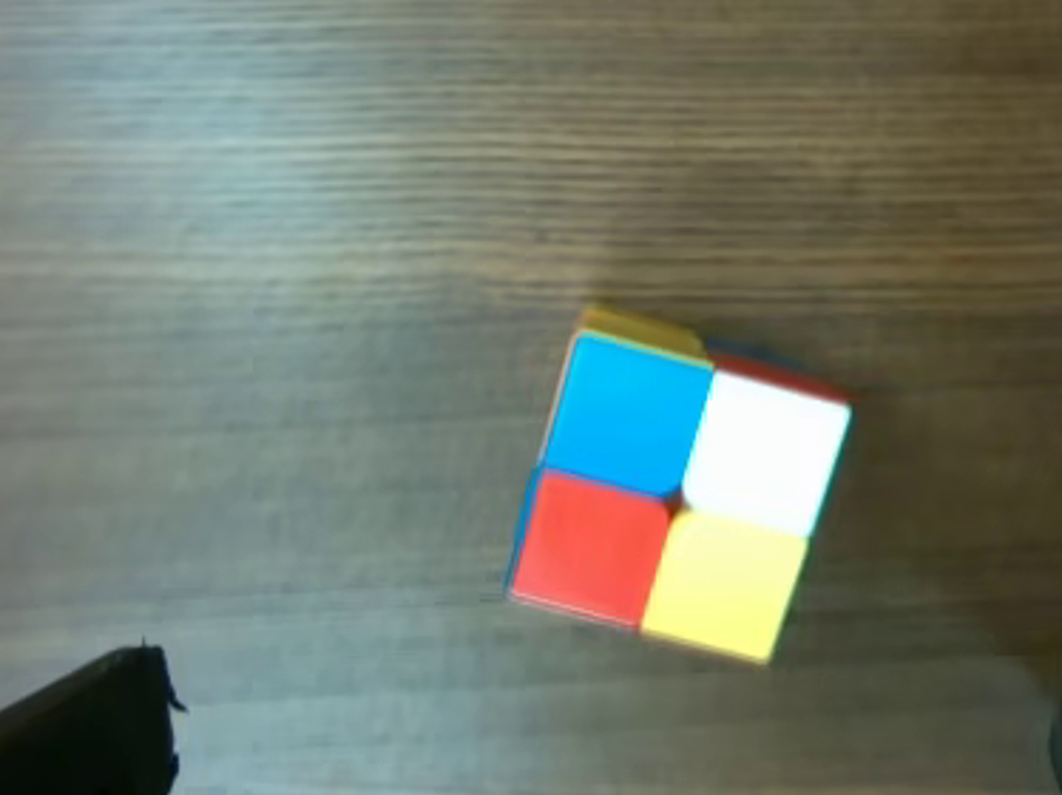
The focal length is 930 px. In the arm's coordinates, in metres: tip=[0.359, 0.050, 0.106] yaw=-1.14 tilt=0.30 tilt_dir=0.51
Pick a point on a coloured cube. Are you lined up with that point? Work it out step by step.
Coloured cube: pixel (694, 432)
Going straight down, the gripper lands at: (621, 506)
Error right in the picture ≈ 0.013 m
Error up in the picture ≈ 0.013 m
Picture right, in the arm's axes = (cos(yaw), sin(yaw)) = (cos(-1.14), sin(-1.14)) = (0.418, -0.909)
Picture up, in the arm's axes = (-sin(yaw), cos(yaw)) = (0.909, 0.418)
Move = error right × picture right + error up × picture up = 0.013 × (0.418, -0.909) + 0.013 × (0.909, 0.418) = (0.017, -0.006) m
Target = tip + move = (0.359, 0.050) + (0.017, -0.006) = (0.376, 0.044) m
Length of the move = √(0.017² + (-0.006)²) = 0.018 m
Lined up (within 0.02 m)? 0.018 < 0.02, so yes
